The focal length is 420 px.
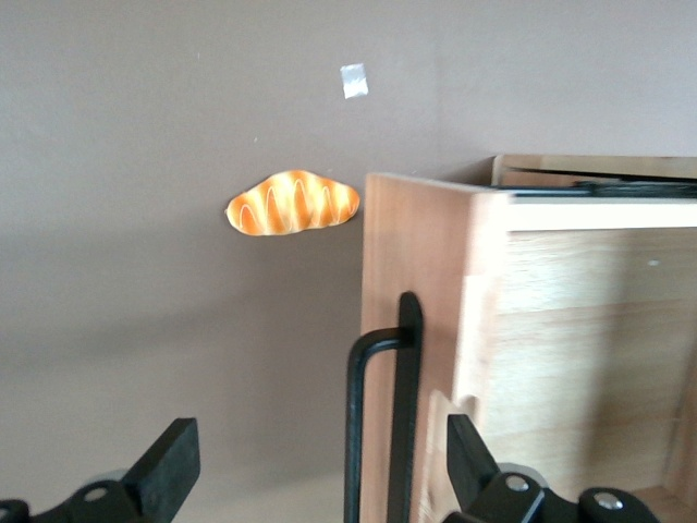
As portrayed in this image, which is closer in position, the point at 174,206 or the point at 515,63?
the point at 174,206

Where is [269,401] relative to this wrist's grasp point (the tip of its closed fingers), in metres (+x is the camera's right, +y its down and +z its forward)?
(-0.086, 0.107, 0.339)

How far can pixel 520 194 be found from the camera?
226mm

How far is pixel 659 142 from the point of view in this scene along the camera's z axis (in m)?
0.555

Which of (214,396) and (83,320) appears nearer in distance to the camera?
(83,320)

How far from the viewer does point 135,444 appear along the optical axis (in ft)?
1.556

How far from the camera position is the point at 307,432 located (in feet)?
1.727

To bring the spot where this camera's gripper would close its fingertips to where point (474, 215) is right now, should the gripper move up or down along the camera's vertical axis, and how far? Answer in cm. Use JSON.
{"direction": "up", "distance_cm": 7.3}

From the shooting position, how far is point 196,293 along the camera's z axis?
1.475ft

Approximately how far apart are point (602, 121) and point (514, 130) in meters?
0.127

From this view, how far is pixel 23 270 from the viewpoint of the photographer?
403 mm

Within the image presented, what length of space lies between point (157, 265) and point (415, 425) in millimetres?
325

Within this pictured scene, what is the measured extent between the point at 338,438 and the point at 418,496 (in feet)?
1.098

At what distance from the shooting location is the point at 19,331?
1.362ft

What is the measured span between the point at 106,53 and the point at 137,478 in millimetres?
399

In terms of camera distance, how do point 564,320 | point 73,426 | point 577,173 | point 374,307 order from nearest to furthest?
point 374,307
point 564,320
point 577,173
point 73,426

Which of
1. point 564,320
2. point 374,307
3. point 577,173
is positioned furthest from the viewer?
point 577,173

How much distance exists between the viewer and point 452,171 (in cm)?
49.0

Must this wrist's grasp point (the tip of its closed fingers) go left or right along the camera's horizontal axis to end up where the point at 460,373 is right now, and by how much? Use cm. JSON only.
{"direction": "right", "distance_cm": 5.8}

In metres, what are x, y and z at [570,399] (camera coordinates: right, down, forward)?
(0.178, 0.107, 0.342)

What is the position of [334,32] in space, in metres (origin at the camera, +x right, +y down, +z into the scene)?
(-0.017, -0.236, 0.421)

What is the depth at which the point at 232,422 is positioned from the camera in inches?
19.56

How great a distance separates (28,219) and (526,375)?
18.13 inches

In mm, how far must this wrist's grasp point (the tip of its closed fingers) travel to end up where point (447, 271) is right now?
76

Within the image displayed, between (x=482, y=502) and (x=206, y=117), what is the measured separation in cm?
41.1

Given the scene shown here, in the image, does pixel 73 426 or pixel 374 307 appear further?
pixel 73 426

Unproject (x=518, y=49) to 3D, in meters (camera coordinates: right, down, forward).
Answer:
(0.189, -0.247, 0.474)
